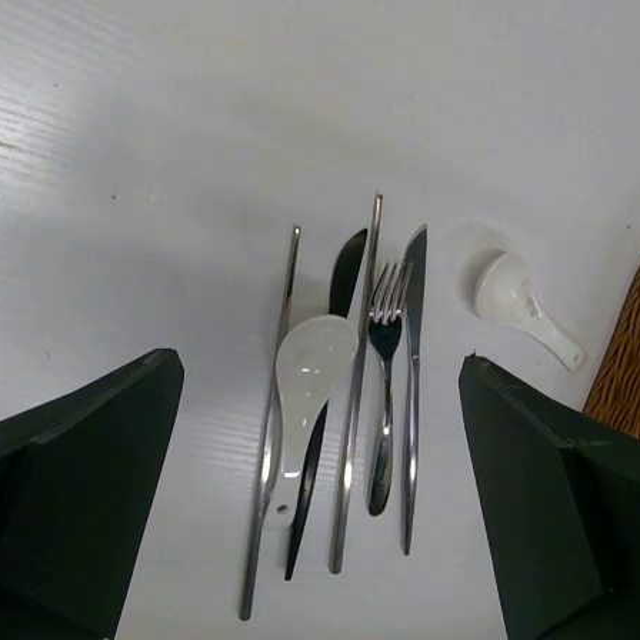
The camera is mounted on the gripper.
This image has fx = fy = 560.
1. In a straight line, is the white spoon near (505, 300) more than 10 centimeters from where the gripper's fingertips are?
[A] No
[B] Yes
B
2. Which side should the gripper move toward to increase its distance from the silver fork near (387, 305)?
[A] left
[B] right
A
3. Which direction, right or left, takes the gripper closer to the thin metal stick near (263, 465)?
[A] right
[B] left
B
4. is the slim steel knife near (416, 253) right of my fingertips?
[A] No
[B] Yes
B
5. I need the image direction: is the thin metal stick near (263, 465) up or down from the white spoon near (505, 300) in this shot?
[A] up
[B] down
B
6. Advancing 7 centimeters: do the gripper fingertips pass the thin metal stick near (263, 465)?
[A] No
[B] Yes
B
